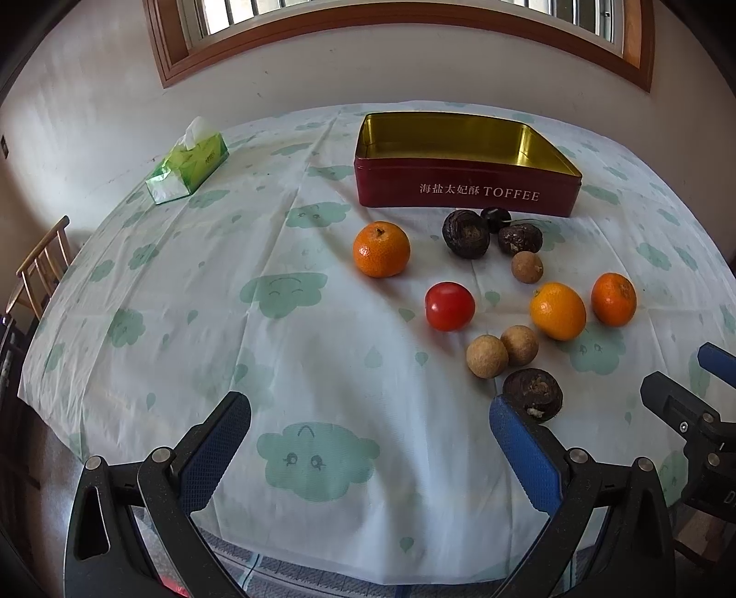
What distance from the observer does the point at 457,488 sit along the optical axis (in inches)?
4.69

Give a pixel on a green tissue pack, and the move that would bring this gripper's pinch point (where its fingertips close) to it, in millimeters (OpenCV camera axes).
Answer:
[187, 167], offset (-274, -250, 188)

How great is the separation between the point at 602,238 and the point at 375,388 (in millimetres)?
280

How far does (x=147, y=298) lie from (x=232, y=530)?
23.0cm

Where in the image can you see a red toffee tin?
(464,190)

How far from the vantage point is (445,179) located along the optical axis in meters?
0.226

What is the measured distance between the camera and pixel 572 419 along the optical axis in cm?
13.0

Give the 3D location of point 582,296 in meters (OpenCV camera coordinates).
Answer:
(0.171, -0.012, 0.181)

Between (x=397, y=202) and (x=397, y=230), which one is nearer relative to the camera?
(x=397, y=230)

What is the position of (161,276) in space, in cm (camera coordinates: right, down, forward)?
(-22.0, -3.7, 23.8)

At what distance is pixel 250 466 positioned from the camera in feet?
0.437

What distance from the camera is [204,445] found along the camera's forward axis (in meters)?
0.069

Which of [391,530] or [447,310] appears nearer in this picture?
[391,530]

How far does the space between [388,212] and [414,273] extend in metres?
0.081

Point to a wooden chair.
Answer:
(39, 267)

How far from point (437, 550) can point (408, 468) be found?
49mm

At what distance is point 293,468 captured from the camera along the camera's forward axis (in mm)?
132

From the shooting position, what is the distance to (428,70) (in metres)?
0.518

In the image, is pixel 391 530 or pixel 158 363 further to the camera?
pixel 158 363

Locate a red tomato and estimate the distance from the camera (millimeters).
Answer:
[448,306], 159 millimeters

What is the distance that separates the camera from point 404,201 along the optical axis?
249mm
